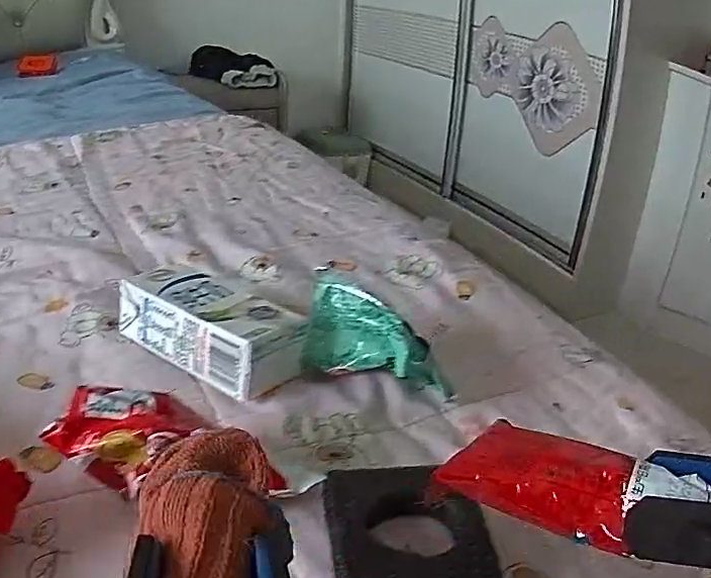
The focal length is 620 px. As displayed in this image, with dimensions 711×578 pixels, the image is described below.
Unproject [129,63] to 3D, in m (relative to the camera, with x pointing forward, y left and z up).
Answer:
(1.508, 0.560, 0.622)

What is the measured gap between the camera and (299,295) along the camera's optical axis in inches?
17.69

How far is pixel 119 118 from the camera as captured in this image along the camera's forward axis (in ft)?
3.178

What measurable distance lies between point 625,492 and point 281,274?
1.126ft

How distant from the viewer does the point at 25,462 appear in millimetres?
269

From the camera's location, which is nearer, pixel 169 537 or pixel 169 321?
pixel 169 537

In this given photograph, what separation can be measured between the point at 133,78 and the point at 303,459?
126.5 cm

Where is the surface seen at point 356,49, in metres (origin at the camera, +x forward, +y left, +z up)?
(2.305, -0.041, 0.933)

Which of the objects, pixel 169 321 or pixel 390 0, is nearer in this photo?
pixel 169 321

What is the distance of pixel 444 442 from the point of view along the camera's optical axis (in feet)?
1.072

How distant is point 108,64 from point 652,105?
55.77 inches

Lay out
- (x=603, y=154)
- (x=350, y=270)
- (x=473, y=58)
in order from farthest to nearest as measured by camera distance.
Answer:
(x=473, y=58) > (x=603, y=154) > (x=350, y=270)

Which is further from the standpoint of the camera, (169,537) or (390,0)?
(390,0)

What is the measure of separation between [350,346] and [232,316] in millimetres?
70

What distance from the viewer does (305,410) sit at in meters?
0.335

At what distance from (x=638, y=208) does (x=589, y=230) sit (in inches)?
7.73

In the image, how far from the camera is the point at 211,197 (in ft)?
2.027

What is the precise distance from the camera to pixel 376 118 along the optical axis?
2.296 meters

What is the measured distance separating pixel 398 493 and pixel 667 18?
1.584 m

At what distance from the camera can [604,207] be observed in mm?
1540

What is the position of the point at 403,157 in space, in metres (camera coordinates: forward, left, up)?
(2.207, -0.184, 0.473)

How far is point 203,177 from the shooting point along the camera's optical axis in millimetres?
668

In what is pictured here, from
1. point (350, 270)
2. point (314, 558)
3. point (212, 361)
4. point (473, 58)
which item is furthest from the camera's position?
point (473, 58)
